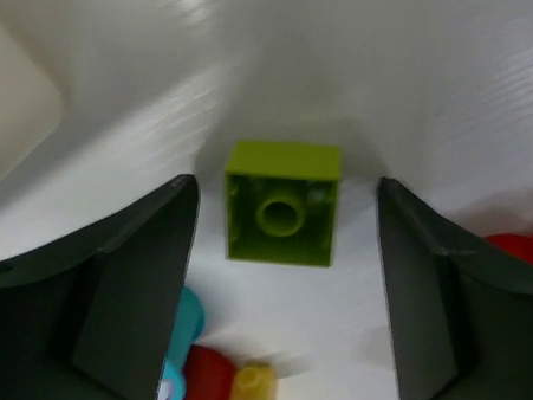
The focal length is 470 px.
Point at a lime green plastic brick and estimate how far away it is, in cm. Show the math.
Location: (283, 185)
Edges: (275, 262), (285, 142)
Apparent size = sqrt((285 - 275)**2 + (262 - 142)**2) = 120 px
Real size ~ 3.6 cm
Distance from the camera = focal length * real size / apparent size = 470 * 3.6 / 120 = 14.1 cm
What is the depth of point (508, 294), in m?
0.05
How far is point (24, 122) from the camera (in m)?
0.12
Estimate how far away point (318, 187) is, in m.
0.14
